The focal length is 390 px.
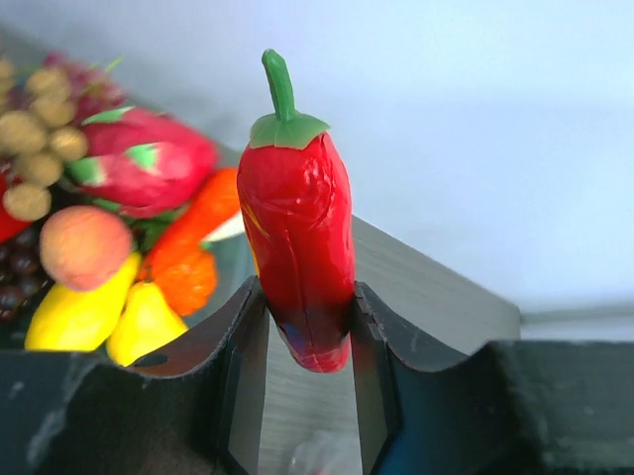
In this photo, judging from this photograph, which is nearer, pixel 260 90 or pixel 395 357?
pixel 395 357

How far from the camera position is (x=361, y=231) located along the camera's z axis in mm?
658

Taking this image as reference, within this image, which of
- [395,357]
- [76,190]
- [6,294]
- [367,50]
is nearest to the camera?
[395,357]

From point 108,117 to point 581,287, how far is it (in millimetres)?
868

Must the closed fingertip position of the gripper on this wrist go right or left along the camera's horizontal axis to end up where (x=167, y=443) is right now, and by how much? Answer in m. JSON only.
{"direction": "left", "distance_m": 0.018}

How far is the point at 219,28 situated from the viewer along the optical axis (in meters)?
0.377

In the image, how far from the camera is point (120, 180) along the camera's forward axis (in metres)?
0.316

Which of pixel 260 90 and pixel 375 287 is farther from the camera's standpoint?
pixel 375 287

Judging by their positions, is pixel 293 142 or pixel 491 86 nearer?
pixel 293 142

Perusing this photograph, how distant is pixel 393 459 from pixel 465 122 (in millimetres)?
430

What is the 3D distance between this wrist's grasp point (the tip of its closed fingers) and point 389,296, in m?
0.529

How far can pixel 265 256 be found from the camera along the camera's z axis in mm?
110

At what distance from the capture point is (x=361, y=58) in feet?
1.265

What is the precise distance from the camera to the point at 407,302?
2.235 ft

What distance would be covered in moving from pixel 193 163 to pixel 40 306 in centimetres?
18.1

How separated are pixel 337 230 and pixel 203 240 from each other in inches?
12.65

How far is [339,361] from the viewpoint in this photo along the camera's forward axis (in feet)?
0.504

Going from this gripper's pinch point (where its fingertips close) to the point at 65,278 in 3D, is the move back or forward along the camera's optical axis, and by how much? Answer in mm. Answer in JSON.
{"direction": "forward", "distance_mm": 150}

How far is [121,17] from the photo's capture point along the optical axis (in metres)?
0.383

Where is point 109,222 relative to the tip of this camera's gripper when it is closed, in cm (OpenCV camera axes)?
(-16.7, -3.3, 16.6)

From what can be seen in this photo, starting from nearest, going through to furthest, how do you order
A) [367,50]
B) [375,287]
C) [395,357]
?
[395,357] < [367,50] < [375,287]

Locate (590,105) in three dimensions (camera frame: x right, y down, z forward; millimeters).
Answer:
(279, -138, 394)

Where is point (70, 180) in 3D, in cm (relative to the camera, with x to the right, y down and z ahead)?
(-21.0, -5.0, 32.7)

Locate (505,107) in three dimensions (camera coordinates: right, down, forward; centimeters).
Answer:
(20.0, -14.1, 41.2)

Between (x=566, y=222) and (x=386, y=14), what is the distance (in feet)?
1.426

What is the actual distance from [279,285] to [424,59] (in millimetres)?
341

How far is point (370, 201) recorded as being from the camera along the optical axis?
0.613m
